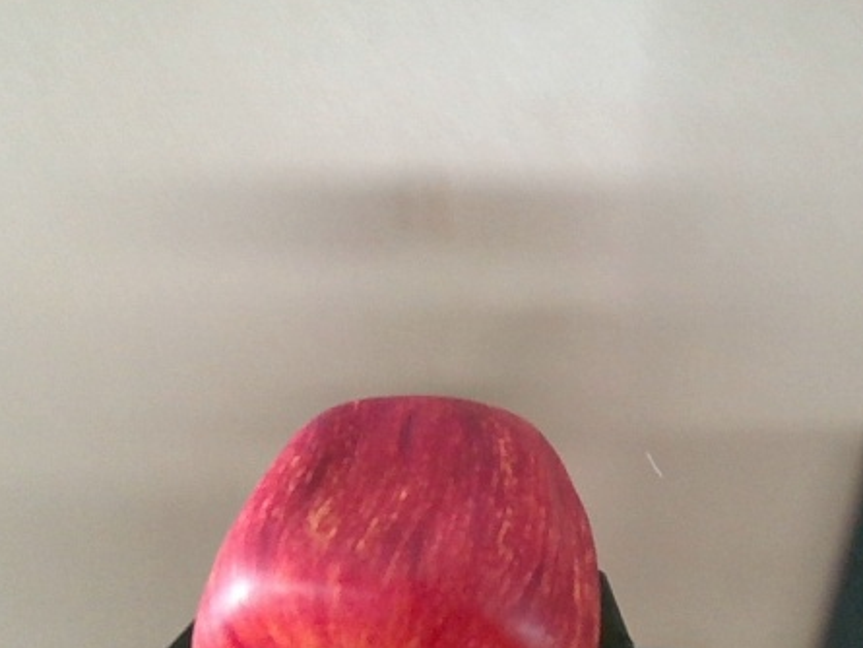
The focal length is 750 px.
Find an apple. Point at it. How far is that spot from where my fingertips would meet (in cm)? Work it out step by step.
Where the fingertips would meet: at (416, 607), depth ≈ 16.4 cm
Apple: at (400, 614), depth ≈ 9.7 cm
Forward = object depth - fingertip depth = 9.7 - 16.4 = -6.7 cm
Right of the fingertips ≈ 0.2 cm
Down from the fingertips ≈ -2.5 cm
Distance = √(forward² + right² + down²) = √((-6.7)² + 0.2² + (-2.5)²) = 7.2 cm
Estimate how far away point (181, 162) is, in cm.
31.7
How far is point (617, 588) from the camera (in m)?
0.374
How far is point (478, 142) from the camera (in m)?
0.315
